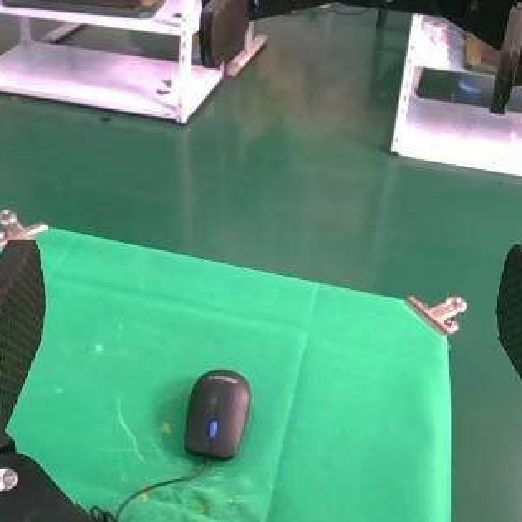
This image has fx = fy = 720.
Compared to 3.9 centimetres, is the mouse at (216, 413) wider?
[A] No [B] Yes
B
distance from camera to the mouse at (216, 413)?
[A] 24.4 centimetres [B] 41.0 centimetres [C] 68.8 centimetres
C
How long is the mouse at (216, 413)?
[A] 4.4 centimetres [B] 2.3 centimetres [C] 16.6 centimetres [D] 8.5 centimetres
D
